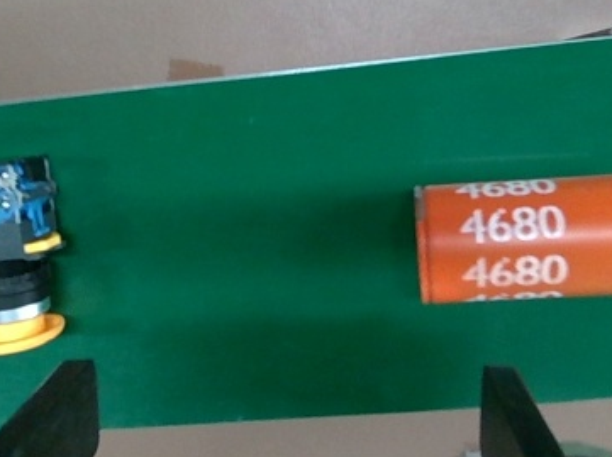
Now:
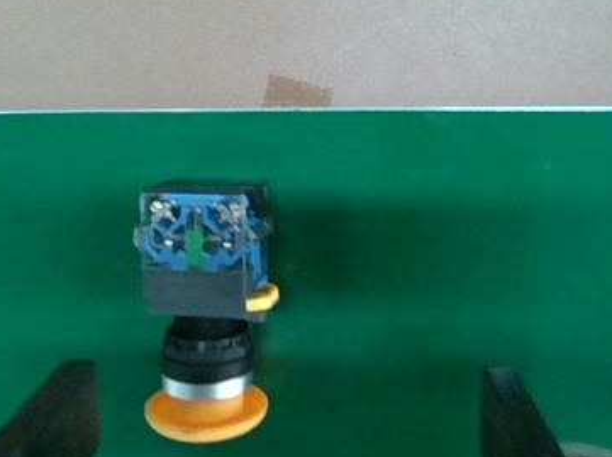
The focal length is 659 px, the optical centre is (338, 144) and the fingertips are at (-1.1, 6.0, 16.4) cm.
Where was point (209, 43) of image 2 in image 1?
[116, 37]
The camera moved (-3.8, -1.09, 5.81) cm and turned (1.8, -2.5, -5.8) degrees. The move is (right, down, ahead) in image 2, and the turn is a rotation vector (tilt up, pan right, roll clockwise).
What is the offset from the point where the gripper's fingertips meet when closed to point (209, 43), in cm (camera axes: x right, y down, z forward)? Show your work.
Match in image 1: (116, 37)
Lens distortion: small
With the camera's turn undone = (116, 37) rotated by (-1.8, 2.5, 5.8) degrees = (159, 39)
Parallax in x = 159 − 209 = -50 px
Pixels from centre = 159 − 338 = -179 px
Depth = (focal length × move right − pixels from centre × move ahead) ÷ parallax = (659 × (-3.8) − (-179) × 5.81) ÷ (-50) = (-2504.2 − (-1039.99)) ÷ (-50) = -1464.21 ÷ (-50) = 29.3 cm
Right of the camera = (x − centre x) × depth ÷ focal length = (209 − 338) × 29.3 ÷ 659 = -5.7 cm
Down from the camera = (y − centre y) × depth ÷ focal length = (43 − 144) × 29.3 ÷ 659 = -4.5 cm
Offset = (right, down, depth) − fingertips = (-5.7, -4.5, 29.3) − (-1.1, 6.0, 16.4) = (-4.6, -10.5, 12.9) cm
Between the fingers? no
